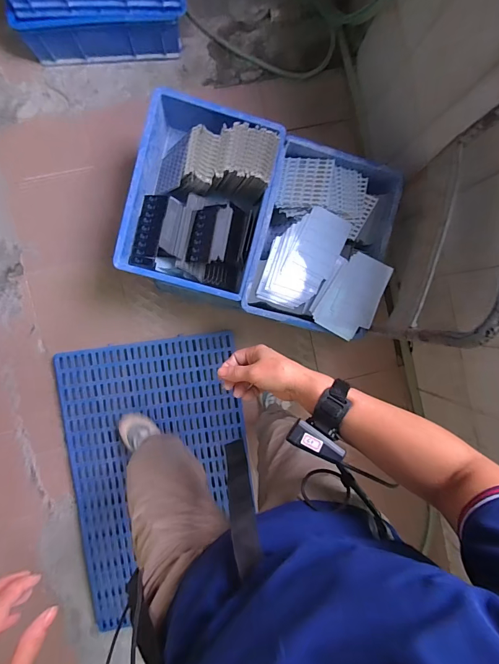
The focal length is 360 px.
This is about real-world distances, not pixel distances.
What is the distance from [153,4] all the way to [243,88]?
1.165 ft

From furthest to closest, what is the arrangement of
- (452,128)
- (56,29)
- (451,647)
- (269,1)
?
(269,1) → (56,29) → (452,128) → (451,647)

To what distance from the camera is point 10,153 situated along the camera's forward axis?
118.1 cm

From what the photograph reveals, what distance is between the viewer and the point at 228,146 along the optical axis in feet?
2.938

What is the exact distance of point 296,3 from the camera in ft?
3.912

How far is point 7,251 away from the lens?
47.88 inches

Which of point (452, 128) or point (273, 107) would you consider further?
point (273, 107)

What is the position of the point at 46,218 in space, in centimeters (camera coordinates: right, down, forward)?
(-68.8, -38.5, 120.8)

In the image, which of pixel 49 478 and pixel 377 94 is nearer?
pixel 377 94

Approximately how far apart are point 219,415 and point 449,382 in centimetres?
75.8

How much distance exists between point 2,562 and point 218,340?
1112mm

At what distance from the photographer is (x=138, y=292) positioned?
122.7 centimetres

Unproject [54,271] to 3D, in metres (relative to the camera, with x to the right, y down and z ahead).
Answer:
(-0.675, -0.208, 1.230)

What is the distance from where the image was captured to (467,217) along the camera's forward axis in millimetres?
918

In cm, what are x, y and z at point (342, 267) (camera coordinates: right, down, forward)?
(24.5, -17.2, 94.4)

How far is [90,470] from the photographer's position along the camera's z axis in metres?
1.219

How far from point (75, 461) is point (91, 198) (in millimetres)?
887

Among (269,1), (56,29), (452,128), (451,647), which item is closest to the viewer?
(451,647)

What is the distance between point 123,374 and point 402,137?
3.858ft

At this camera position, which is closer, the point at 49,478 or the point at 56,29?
the point at 56,29

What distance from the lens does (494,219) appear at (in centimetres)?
83.5

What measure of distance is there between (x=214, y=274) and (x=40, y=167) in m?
0.723

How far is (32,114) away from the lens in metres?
1.199
